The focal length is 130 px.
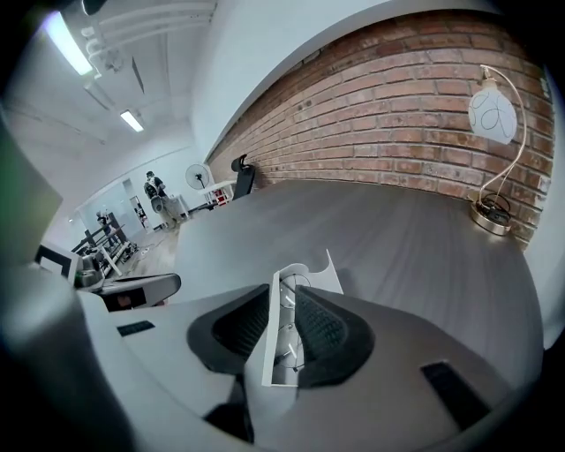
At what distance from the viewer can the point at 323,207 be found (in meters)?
0.439

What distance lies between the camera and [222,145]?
192.7cm

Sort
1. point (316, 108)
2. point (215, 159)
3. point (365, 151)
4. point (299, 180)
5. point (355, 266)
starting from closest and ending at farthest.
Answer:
point (355, 266), point (365, 151), point (316, 108), point (299, 180), point (215, 159)

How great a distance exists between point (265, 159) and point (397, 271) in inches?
49.98

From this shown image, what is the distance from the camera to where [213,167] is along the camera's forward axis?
10.918 feet

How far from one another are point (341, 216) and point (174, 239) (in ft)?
11.107

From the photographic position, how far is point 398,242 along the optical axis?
222 millimetres

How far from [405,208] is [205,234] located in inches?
26.48

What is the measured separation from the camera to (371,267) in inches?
7.70

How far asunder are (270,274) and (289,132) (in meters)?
0.898

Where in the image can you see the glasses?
(290,293)

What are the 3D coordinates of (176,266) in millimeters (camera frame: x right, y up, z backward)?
(-313, -120, -315)

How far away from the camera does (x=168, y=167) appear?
10.766ft

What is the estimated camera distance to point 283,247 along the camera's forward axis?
0.982 ft

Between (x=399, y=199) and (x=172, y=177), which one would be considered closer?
(x=399, y=199)

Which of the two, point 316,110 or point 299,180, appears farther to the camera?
point 299,180

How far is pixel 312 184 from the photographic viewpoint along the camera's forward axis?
712 millimetres

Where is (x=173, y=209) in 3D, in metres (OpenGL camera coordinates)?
(-3.543, 0.485, -3.529)
